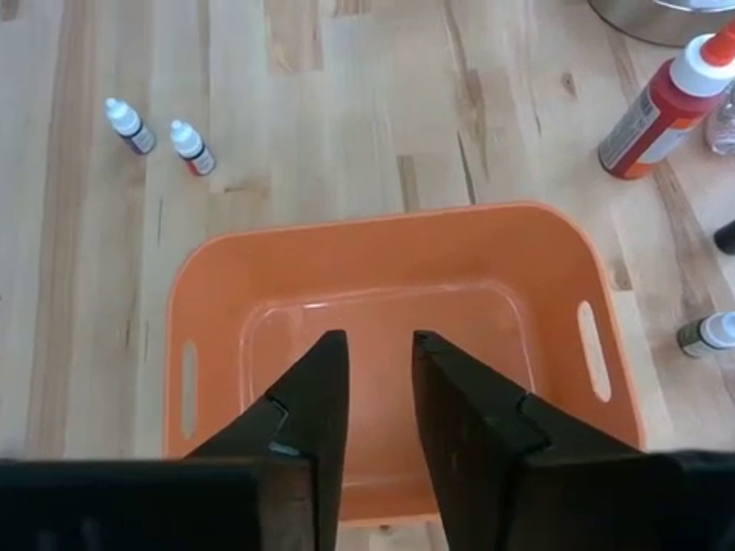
(1) Would tapping the orange-red bottle at pixel column 679, row 98 from the left move it closer to the middle of the image?
Solution: no
(2) Swinging the camera left or right: which one points it more away from the orange tray at pixel column 483, row 274?
Solution: left
